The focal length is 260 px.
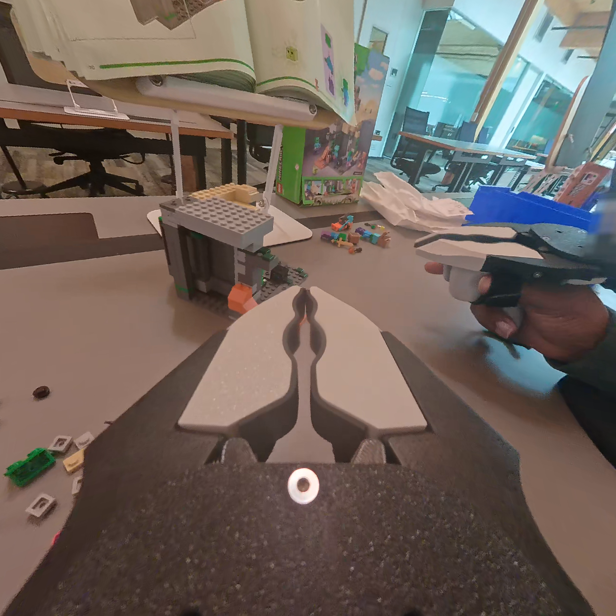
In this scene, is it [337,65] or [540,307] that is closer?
[540,307]

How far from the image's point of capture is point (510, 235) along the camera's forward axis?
0.784ft

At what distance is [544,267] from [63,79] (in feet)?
5.85

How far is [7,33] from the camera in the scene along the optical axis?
4.643 feet

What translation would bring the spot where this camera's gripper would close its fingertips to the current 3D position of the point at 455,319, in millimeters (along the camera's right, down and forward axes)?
(186, 23, 182)

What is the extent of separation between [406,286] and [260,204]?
0.931 ft

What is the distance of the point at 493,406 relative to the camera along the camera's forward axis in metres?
0.23

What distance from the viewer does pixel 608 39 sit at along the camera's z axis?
67.7 cm

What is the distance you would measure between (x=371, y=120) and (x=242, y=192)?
445mm

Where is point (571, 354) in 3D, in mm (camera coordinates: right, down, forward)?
(247, 43, 243)

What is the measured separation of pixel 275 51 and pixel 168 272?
0.916ft

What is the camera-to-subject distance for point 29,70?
1.51 m

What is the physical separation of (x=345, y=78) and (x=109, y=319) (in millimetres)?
446

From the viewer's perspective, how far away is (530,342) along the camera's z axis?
26.0 centimetres

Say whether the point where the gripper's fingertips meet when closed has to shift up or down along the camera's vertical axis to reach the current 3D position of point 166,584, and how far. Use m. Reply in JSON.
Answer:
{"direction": "down", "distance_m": 0.050}

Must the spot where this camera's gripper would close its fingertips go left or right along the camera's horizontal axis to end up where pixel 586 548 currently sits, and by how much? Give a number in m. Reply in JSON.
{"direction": "right", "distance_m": 0.172}

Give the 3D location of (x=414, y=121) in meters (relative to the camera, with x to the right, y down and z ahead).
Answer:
(1.385, -2.418, 3.356)

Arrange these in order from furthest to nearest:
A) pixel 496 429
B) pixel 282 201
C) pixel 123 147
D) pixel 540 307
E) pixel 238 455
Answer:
1. pixel 123 147
2. pixel 282 201
3. pixel 540 307
4. pixel 496 429
5. pixel 238 455

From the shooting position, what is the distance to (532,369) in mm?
278

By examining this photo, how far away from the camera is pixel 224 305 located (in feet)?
0.87

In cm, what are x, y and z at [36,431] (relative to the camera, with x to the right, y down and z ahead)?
(-16.5, 7.5, 15.7)

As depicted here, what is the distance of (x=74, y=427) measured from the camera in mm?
162

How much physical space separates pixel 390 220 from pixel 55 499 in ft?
1.92

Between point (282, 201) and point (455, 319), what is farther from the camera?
point (282, 201)

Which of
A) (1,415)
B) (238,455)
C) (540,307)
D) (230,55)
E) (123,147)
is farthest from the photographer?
(123,147)

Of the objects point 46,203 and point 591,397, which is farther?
point 46,203

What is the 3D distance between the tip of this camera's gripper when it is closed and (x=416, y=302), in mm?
246
